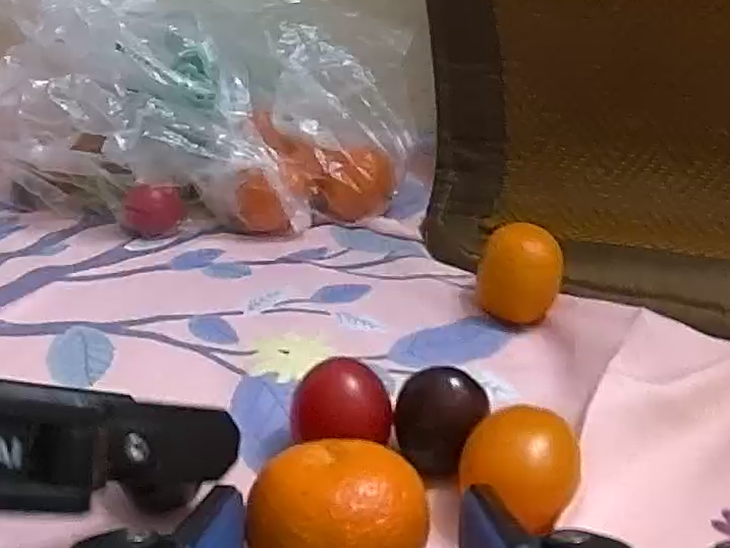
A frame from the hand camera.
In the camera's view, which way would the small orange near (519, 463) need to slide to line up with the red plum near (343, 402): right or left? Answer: left
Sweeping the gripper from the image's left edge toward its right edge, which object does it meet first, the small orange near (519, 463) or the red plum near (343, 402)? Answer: the red plum
